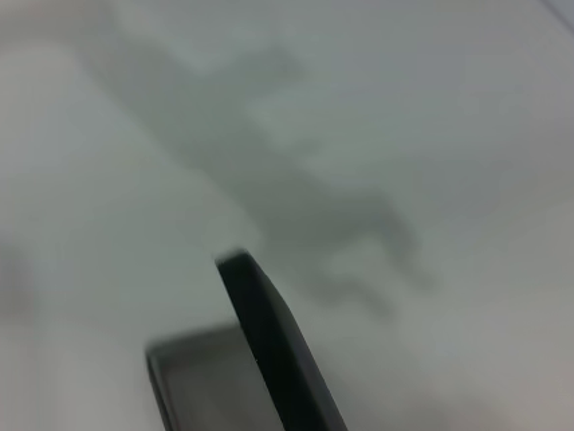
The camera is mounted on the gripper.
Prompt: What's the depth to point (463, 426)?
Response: 0.435 metres.

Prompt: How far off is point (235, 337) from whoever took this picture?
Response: 0.456 metres.

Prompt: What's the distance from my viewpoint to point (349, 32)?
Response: 0.683 metres.

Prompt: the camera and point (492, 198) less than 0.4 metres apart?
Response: No.

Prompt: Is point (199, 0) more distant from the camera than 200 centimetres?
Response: No.

